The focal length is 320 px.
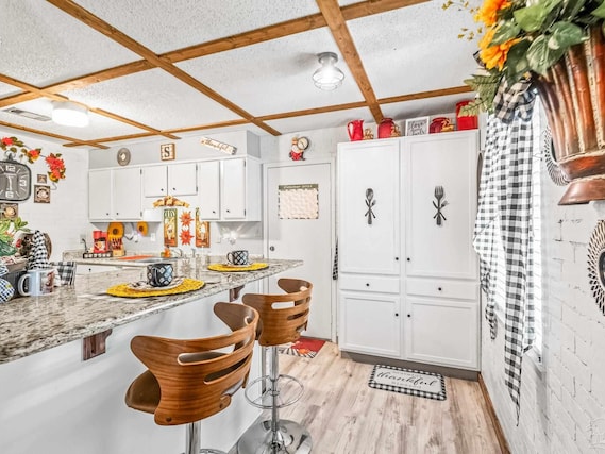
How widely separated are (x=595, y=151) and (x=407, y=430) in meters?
2.04

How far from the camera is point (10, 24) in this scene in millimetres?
1737

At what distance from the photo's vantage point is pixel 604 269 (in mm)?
825

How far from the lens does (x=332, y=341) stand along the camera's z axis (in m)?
3.63

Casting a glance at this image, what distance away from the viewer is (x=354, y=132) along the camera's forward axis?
318 centimetres

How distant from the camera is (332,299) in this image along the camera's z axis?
3.65m

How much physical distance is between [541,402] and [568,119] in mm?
1154

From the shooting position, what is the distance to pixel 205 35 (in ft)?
6.03

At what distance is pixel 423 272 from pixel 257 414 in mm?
1799

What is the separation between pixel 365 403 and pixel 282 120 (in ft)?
8.97

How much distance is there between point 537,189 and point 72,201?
16.9ft

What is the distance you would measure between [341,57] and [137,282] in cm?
180

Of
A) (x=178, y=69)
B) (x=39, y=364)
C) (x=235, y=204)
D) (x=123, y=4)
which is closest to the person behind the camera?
(x=39, y=364)

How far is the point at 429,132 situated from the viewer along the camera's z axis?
2.94 metres

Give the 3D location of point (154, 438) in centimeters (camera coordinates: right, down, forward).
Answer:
(-65, 94, 140)

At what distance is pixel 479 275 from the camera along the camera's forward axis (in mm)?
2667

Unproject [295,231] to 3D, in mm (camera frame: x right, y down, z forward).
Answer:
(-89, 51, 3821)

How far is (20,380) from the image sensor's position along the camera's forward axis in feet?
3.09

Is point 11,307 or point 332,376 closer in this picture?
point 11,307

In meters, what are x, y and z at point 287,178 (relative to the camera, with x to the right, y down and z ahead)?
(-0.18, -0.59, 3.84)

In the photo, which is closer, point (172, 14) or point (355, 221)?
point (172, 14)

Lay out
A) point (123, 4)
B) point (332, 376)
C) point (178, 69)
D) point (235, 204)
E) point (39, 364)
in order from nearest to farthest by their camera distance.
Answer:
point (39, 364), point (123, 4), point (178, 69), point (332, 376), point (235, 204)

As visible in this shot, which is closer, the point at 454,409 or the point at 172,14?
the point at 172,14
